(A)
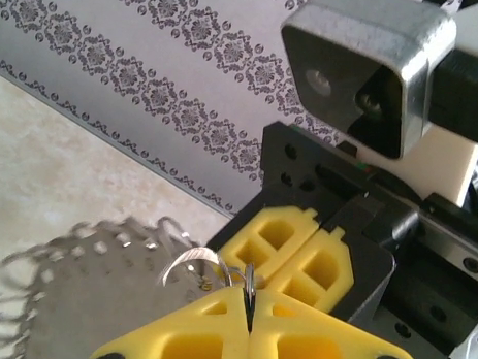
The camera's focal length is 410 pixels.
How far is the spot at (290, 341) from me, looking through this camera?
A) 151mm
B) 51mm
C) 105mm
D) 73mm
D
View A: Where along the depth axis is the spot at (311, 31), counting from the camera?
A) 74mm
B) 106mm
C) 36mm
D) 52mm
B
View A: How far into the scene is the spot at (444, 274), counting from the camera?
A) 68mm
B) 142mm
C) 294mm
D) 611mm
B
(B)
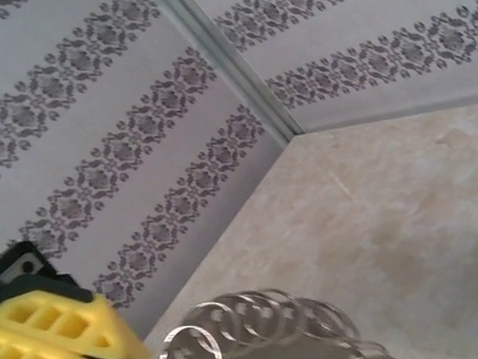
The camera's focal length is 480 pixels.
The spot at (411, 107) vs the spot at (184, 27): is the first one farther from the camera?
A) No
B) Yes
A
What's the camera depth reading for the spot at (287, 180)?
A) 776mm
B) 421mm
A
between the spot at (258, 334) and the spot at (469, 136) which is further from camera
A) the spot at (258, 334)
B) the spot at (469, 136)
B
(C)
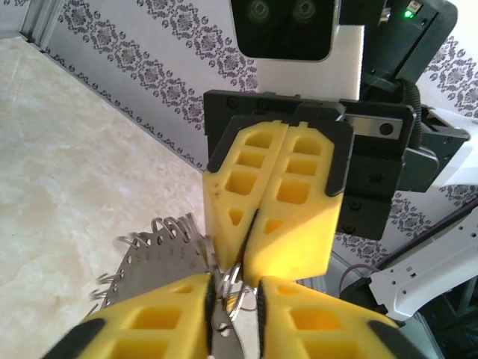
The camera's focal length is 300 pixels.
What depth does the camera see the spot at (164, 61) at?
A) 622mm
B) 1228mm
A
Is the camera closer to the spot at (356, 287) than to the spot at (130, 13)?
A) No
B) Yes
B
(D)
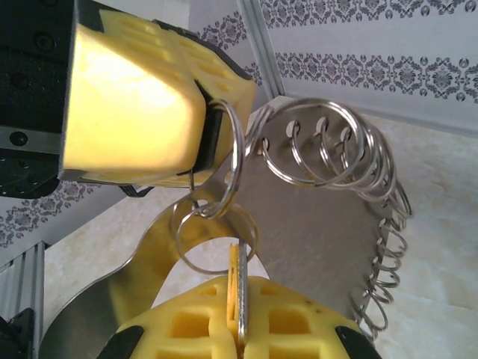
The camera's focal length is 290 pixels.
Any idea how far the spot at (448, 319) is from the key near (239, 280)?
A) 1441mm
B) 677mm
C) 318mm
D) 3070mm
C
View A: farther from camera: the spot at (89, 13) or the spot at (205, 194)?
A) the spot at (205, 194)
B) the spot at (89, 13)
A
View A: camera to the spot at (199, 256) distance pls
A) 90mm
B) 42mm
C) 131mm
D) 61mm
C
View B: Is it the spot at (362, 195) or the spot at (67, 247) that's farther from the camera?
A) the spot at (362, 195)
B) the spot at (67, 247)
B
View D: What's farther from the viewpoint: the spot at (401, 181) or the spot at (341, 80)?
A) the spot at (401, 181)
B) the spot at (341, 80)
B
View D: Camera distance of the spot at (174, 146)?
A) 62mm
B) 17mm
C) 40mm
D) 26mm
A
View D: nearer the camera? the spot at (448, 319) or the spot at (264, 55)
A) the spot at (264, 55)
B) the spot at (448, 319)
B
